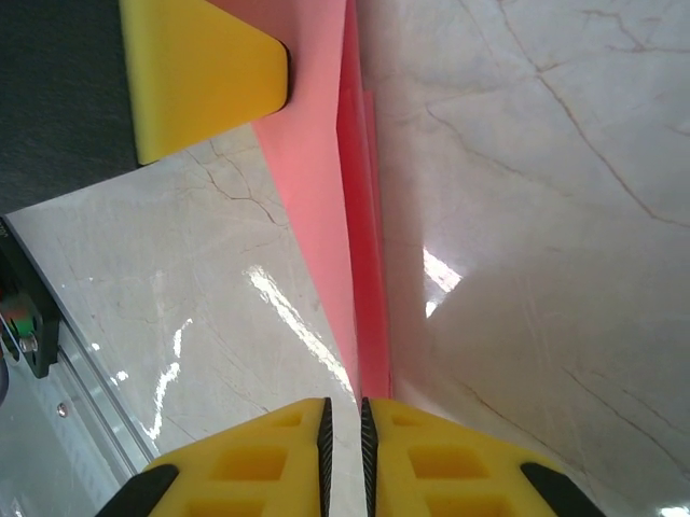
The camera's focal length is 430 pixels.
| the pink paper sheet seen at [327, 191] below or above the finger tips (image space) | Above |
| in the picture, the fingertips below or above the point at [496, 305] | Below |
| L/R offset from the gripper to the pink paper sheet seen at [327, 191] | Left 5 mm |
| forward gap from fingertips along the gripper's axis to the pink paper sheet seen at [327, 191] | 34 mm |
